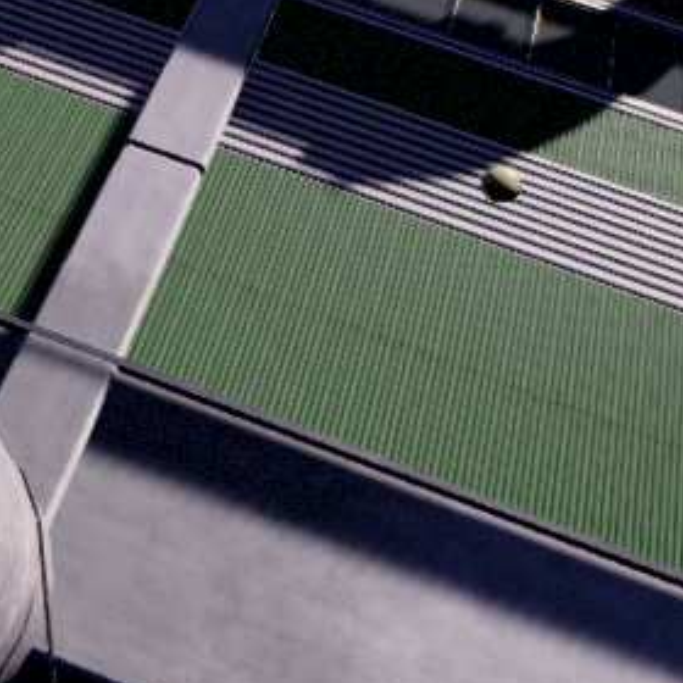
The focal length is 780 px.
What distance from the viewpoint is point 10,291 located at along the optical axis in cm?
787

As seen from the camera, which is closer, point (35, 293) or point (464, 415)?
point (35, 293)

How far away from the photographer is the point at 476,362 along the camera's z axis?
896 cm

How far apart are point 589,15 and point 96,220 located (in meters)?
7.90

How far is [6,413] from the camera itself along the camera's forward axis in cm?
729

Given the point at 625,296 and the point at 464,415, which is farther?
the point at 625,296

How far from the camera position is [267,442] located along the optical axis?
26.5 ft

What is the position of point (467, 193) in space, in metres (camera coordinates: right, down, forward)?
(1.50, -1.84, 9.70)

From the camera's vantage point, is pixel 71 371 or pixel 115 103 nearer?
pixel 71 371

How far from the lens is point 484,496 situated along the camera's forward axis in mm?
8189

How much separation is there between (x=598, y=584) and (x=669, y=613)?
0.70m

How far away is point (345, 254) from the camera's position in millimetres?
9001

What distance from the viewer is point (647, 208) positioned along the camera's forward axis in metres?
10.3

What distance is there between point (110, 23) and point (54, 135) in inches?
74.4

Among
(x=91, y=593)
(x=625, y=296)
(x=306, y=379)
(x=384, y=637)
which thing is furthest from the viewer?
(x=625, y=296)

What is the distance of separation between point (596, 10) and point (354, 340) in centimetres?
659

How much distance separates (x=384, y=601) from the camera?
7.88m

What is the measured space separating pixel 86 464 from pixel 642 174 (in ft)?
25.2

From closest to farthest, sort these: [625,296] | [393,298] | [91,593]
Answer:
1. [91,593]
2. [393,298]
3. [625,296]

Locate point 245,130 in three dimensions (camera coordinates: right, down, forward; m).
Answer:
(-1.18, -2.59, 9.25)

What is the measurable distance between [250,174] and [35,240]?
2.61 metres

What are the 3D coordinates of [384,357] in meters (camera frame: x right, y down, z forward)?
(0.42, 0.12, 8.70)

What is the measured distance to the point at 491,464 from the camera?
28.2 ft
